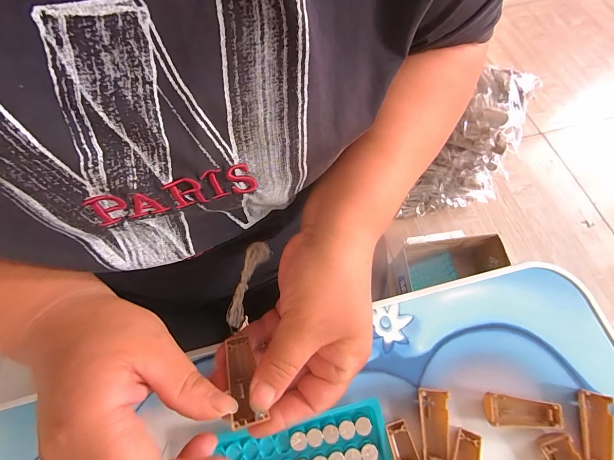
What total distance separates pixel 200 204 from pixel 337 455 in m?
0.191

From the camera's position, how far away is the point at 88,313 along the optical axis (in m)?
0.164

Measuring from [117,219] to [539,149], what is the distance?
1181 millimetres

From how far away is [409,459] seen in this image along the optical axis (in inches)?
8.23

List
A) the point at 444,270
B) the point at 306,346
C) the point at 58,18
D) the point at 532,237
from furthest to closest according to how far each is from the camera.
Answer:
the point at 532,237 > the point at 444,270 > the point at 306,346 > the point at 58,18

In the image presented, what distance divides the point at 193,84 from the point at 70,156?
6.2 centimetres

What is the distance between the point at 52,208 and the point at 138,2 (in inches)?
4.12

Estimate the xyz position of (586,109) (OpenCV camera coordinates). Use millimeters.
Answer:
(1037, -448, 1129)

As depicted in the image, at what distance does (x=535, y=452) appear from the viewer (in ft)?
0.692

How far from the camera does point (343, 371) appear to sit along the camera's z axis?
0.582 feet

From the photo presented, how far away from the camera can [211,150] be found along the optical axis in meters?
0.153

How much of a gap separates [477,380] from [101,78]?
29.3 centimetres

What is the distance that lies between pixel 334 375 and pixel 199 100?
0.164 m

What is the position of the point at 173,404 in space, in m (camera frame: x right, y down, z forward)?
(-0.070, 0.091, 0.158)

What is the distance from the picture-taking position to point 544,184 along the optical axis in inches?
35.41

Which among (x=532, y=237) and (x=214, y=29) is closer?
(x=214, y=29)

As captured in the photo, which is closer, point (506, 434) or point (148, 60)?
point (148, 60)

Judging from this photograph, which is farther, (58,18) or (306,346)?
(306,346)

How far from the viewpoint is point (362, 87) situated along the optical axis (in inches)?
6.62

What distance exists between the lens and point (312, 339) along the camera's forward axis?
0.167 m

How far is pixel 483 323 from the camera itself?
0.246 meters

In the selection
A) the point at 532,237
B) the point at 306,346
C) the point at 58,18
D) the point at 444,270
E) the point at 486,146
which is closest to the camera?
the point at 58,18

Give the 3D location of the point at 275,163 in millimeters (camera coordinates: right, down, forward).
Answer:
(-18, -37, 169)
